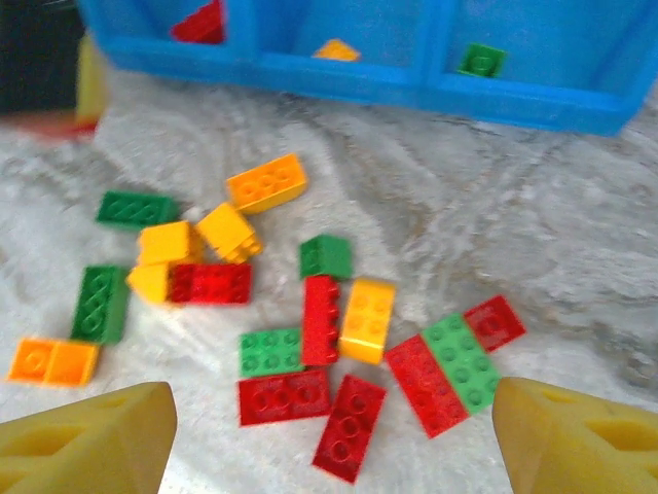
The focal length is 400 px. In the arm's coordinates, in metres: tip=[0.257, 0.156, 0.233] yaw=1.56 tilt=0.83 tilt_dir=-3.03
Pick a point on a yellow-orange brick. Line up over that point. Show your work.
Yellow-orange brick: at (224, 228)
Spot straight below the gripper: (372, 403)
Error right in the picture ~ -0.109 m
Error up in the picture ~ 0.131 m
Picture right, in the arm's axes = (cos(yaw), sin(yaw)) = (cos(1.56), sin(1.56)) = (0.011, 1.000)
Picture up, in the arm's axes = (-sin(yaw), cos(yaw)) = (-1.000, 0.011)
Move = error right * picture right + error up * picture up = -0.109 * (0.011, 1.000) + 0.131 * (-1.000, 0.011) = (-0.132, -0.108) m
Goal = tip + move = (0.257, 0.156) + (-0.132, -0.108) = (0.125, 0.048) m
Length of the move = sqrt((-0.132)**2 + (-0.108)**2) = 0.171 m
Lined up before the move (within 0.02 m)? 0.171 >= 0.02, so no
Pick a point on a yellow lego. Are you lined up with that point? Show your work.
Yellow lego: at (362, 342)
Spot straight below the gripper: (372, 403)
Error right in the picture ~ -0.005 m
Error up in the picture ~ 0.041 m
Picture right, in the arm's axes = (cos(yaw), sin(yaw)) = (cos(1.56), sin(1.56)) = (0.011, 1.000)
Picture up, in the arm's axes = (-sin(yaw), cos(yaw)) = (-1.000, 0.011)
Move = error right * picture right + error up * picture up = -0.005 * (0.011, 1.000) + 0.041 * (-1.000, 0.011) = (-0.041, -0.005) m
Goal = tip + move = (0.257, 0.156) + (-0.041, -0.005) = (0.216, 0.151) m
Length of the move = sqrt((-0.041)**2 + (-0.005)**2) = 0.041 m
Lined up (within 0.02 m)? 0.041 >= 0.02, so no
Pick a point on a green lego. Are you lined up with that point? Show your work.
Green lego: at (99, 319)
Spot straight below the gripper: (372, 403)
Error right in the picture ~ -0.217 m
Error up in the picture ~ 0.067 m
Picture right, in the arm's axes = (cos(yaw), sin(yaw)) = (cos(1.56), sin(1.56)) = (0.011, 1.000)
Picture up, in the arm's axes = (-sin(yaw), cos(yaw)) = (-1.000, 0.011)
Move = error right * picture right + error up * picture up = -0.217 * (0.011, 1.000) + 0.067 * (-1.000, 0.011) = (-0.069, -0.216) m
Goal = tip + move = (0.257, 0.156) + (-0.069, -0.216) = (0.188, -0.060) m
Length of the move = sqrt((-0.069)**2 + (-0.216)**2) = 0.227 m
Lined up (within 0.02 m)? 0.227 >= 0.02, so no
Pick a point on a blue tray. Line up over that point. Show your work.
Blue tray: at (581, 62)
Spot straight below the gripper: (372, 403)
Error right in the picture ~ 0.204 m
Error up in the picture ~ 0.281 m
Picture right, in the arm's axes = (cos(yaw), sin(yaw)) = (cos(1.56), sin(1.56)) = (0.011, 1.000)
Picture up, in the arm's axes = (-sin(yaw), cos(yaw)) = (-1.000, 0.011)
Move = error right * picture right + error up * picture up = 0.204 * (0.011, 1.000) + 0.281 * (-1.000, 0.011) = (-0.279, 0.207) m
Goal = tip + move = (0.257, 0.156) + (-0.279, 0.207) = (-0.022, 0.363) m
Length of the move = sqrt((-0.279)**2 + 0.207**2) = 0.347 m
Lined up before the move (within 0.02 m)? 0.347 >= 0.02, so no
